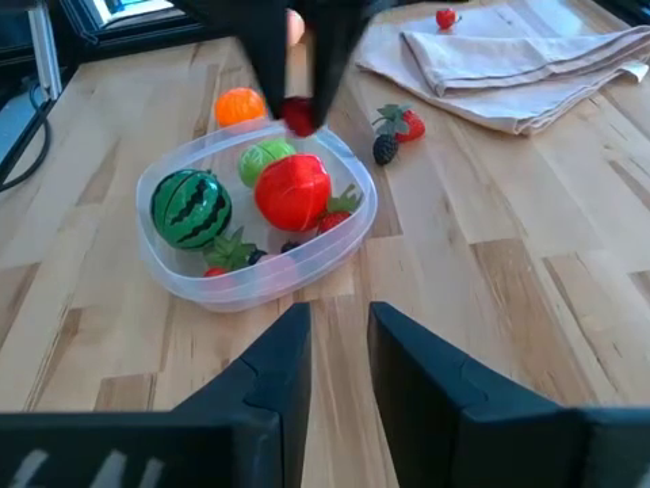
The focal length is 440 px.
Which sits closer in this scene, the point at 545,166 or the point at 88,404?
the point at 88,404

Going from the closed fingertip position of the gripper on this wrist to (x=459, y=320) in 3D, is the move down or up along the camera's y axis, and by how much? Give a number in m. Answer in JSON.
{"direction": "down", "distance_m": 0.029}

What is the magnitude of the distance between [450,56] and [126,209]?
382 mm

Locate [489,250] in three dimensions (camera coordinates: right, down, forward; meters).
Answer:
(0.116, 0.004, 0.317)

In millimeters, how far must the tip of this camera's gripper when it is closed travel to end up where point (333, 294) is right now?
195

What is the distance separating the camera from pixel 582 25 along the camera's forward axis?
53.0 cm

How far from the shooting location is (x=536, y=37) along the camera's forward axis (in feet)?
1.720

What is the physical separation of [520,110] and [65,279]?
42.4 centimetres

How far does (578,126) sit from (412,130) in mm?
148

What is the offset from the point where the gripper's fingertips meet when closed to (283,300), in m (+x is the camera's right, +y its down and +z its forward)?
(-0.034, 0.020, 0.196)

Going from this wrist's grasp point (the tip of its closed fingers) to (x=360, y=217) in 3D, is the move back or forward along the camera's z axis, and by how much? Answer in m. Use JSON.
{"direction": "forward", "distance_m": 0.179}

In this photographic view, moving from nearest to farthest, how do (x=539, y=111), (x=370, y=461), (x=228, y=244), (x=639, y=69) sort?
(x=370, y=461) < (x=228, y=244) < (x=539, y=111) < (x=639, y=69)

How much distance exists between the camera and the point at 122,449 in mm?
35

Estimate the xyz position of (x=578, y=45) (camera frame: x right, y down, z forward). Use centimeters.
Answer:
(26.2, -20.5, 46.5)

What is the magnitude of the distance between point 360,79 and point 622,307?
355 mm

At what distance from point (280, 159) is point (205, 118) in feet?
0.703

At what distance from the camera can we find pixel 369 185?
1.027 feet

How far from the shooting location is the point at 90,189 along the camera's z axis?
1.383 ft

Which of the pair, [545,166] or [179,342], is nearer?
[179,342]

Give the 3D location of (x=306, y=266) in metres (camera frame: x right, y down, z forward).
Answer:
(-0.012, 0.014, 0.271)

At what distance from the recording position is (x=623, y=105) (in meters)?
0.414

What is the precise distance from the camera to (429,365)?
0.072 metres

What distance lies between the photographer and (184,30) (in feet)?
2.083

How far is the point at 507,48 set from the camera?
1.624 ft

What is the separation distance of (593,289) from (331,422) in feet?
0.609

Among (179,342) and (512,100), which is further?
(512,100)

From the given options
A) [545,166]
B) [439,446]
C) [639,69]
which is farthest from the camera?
[639,69]
